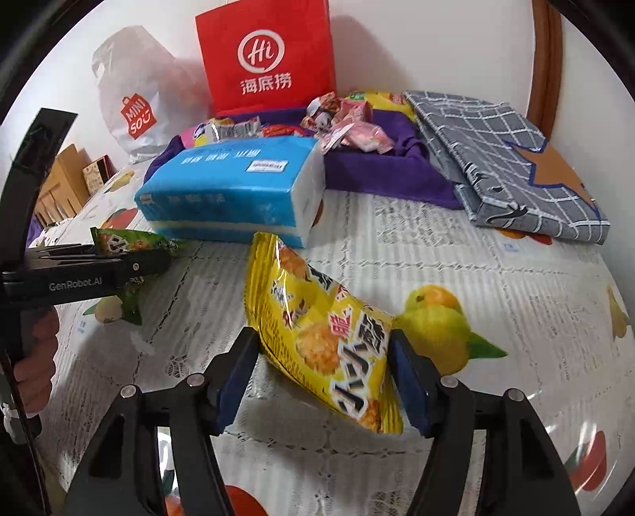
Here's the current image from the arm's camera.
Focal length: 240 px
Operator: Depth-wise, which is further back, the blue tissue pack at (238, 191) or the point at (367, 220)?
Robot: the point at (367, 220)
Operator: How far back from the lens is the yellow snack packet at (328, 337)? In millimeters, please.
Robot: 97mm
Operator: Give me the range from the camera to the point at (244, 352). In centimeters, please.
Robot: 9cm
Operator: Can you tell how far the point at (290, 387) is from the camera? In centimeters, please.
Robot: 11cm
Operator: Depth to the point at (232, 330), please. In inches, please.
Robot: 5in
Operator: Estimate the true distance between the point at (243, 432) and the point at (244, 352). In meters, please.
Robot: 0.05m
